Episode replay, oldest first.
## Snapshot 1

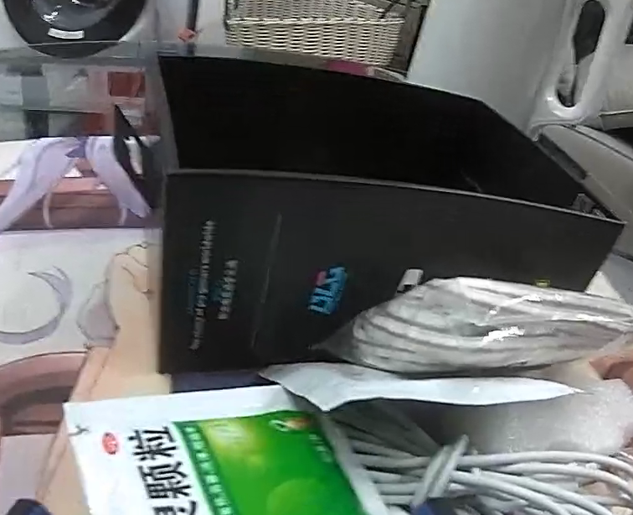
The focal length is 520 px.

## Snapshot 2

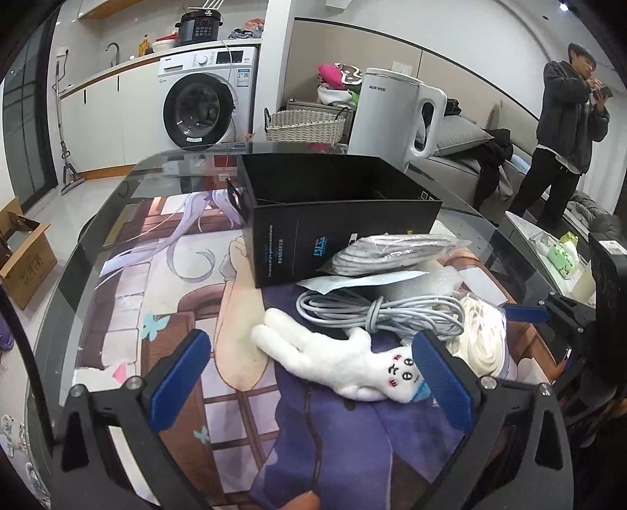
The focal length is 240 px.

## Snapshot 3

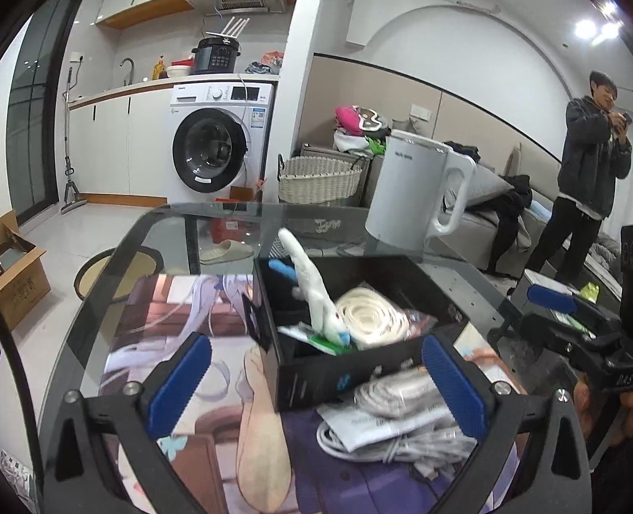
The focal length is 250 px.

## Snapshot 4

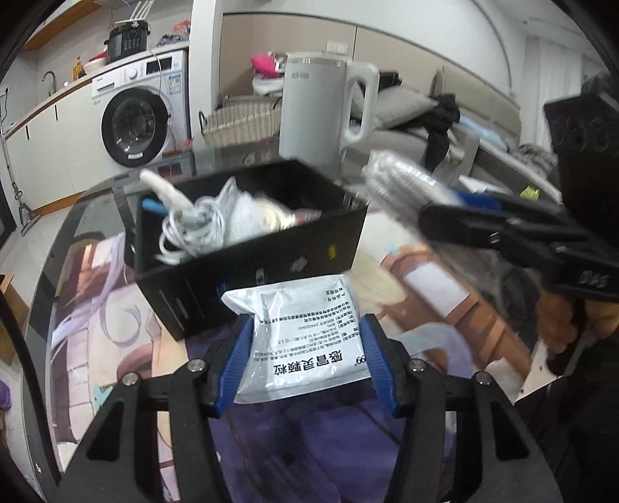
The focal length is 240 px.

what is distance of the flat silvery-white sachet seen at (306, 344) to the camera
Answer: 11.9 centimetres
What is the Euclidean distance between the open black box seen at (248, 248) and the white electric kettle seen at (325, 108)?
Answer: 36.4 centimetres
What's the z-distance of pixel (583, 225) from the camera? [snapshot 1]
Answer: 18.1 centimetres
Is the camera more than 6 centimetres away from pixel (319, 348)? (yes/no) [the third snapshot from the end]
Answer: yes
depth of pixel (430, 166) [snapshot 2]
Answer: 121.0 centimetres
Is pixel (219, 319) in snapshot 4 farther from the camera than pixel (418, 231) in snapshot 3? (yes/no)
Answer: no
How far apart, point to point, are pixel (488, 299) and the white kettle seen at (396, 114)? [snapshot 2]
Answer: 38.4 centimetres
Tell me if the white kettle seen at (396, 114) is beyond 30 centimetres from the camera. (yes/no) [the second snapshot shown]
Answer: yes
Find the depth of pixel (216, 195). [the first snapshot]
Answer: 13.1 centimetres
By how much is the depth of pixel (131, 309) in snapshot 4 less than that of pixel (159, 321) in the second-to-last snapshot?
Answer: 5.1 centimetres
